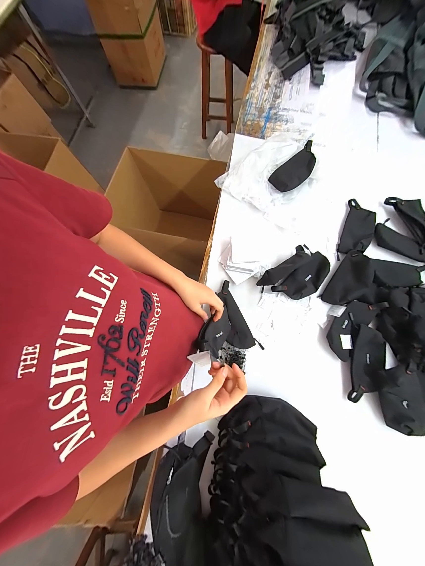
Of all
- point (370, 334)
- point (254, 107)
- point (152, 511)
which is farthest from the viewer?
point (254, 107)

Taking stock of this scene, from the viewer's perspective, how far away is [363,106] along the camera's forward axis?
86.1cm

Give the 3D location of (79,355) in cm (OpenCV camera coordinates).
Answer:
(-13.4, 7.3, 18.1)

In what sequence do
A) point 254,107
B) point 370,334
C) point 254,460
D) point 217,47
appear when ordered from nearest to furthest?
1. point 254,460
2. point 370,334
3. point 254,107
4. point 217,47

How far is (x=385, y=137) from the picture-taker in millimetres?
808

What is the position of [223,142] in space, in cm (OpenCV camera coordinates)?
(7.0, -91.9, 116.9)

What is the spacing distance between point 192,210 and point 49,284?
54.06 inches

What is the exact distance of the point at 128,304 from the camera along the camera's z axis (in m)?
0.216

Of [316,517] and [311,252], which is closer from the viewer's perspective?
[316,517]

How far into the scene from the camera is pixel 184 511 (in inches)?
16.85

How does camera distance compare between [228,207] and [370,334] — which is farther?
[228,207]

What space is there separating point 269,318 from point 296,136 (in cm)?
82.9

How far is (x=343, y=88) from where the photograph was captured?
0.904m

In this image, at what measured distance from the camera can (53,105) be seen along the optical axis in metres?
1.741

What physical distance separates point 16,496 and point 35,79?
2.934 meters

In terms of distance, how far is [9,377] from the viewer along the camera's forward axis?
147 millimetres

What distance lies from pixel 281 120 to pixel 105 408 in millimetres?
1179

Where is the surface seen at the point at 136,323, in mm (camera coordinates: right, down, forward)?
(-96, 52, 226)

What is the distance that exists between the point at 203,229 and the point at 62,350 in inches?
57.31

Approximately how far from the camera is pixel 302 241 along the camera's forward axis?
649mm

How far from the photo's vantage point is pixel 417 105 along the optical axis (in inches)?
30.79

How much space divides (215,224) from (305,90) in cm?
90.2

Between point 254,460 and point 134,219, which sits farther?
point 134,219
